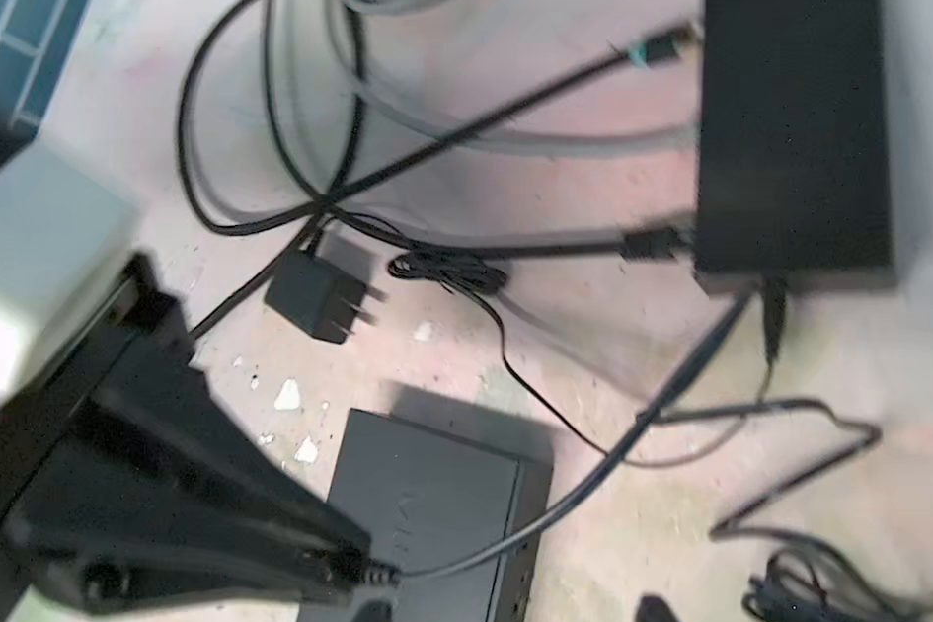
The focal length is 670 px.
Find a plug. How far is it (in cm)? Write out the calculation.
Pixel: (313, 292)
Opposite edges: (273, 273), (356, 319)
Size in pixels = sqrt((356 - 273)**2 + (319 - 273)**2) = 95 px
Physical size ~ 5.4 cm
Distance from the camera = focal length * physical size / size in pixels = 670 * 5.4 / 95 = 38.1 cm
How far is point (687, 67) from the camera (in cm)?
30.6
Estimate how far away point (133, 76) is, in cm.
59.5
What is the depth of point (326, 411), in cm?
36.7
